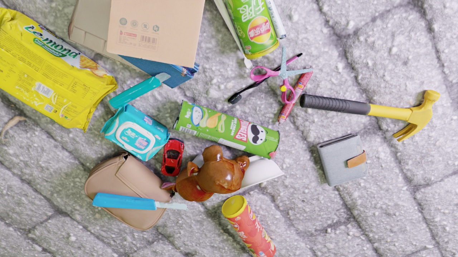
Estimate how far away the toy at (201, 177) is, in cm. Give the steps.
Edge pixels: (161, 188), (249, 159)
Physical span across the view: about 21.4 cm
Span in pixels = sqrt((249 - 161)^2 + (188 - 159)^2) = 93 px
Focal length: about 330 px
Depth = focal length * physical span / span in pixels = 330 * 21.4 / 93 = 75.9 cm
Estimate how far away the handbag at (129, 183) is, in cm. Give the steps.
Edge pixels: (94, 166), (159, 219)
Physical span across the view: about 20.8 cm
Span in pixels = sqrt((159 - 94)^2 + (219 - 166)^2) = 84 px
Depth = focal length * physical span / span in pixels = 330 * 20.8 / 84 = 81.7 cm
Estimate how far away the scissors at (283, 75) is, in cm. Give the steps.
Edge pixels: (252, 68), (295, 100)
Physical span across the view: about 11.3 cm
Span in pixels = sqrt((295 - 252)^2 + (100 - 68)^2) = 54 px
Depth = focal length * physical span / span in pixels = 330 * 11.3 / 54 = 69.1 cm
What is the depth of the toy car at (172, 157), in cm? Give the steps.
Edge pixels: (175, 138), (168, 176)
Physical span across the view: about 9.3 cm
Span in pixels = sqrt((175 - 168)^2 + (176 - 138)^2) = 39 px
Depth = focal length * physical span / span in pixels = 330 * 9.3 / 39 = 78.7 cm
